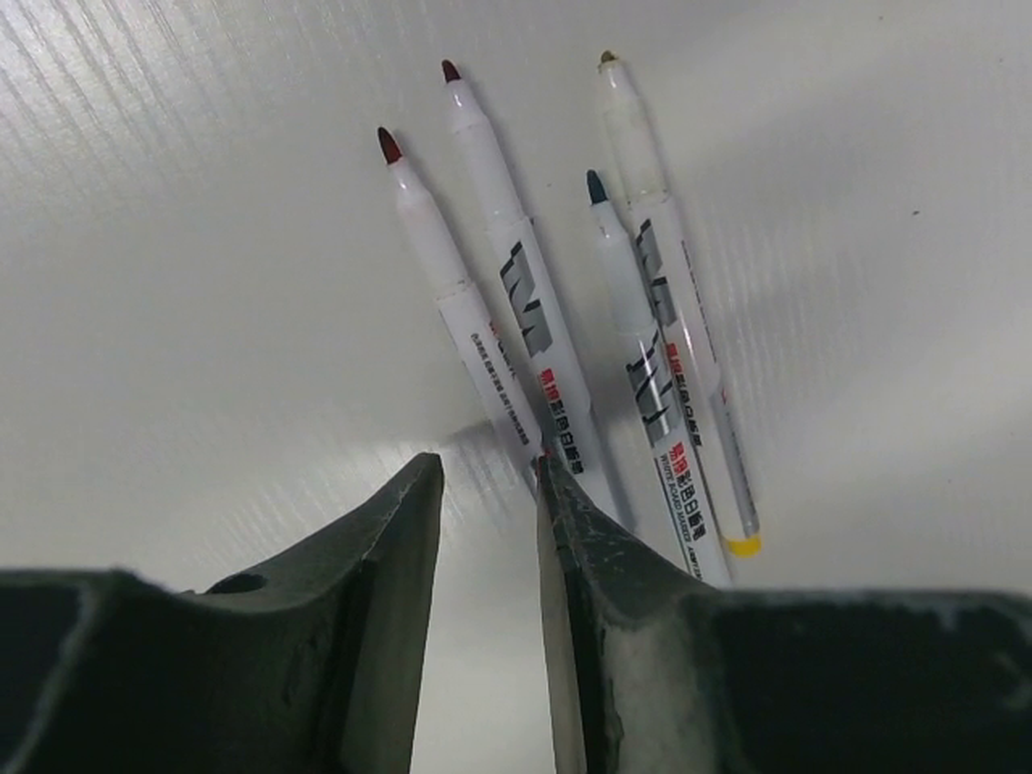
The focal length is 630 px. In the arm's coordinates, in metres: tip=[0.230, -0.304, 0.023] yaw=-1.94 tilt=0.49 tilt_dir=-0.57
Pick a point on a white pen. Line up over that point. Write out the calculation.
White pen: pixel (460, 302)
Where the gripper would land: (515, 453)
Offset right in the picture ≈ -0.012 m
Offset up in the picture ≈ 0.038 m
Picture right, in the arm's axes = (cos(yaw), sin(yaw)) = (cos(-1.94), sin(-1.94)) = (-0.361, -0.933)
Picture up, in the arm's axes = (-sin(yaw), cos(yaw)) = (0.933, -0.361)
Move = offset right × picture right + offset up × picture up = -0.012 × (-0.361, -0.933) + 0.038 × (0.933, -0.361) = (0.040, -0.003) m
Goal = tip + move = (0.230, -0.304) + (0.040, -0.003) = (0.270, -0.307) m
Distance to move = √(0.040² + (-0.003)²) = 0.040 m
Already lined up (within 0.02 m)? 0.040 ≥ 0.02, so no
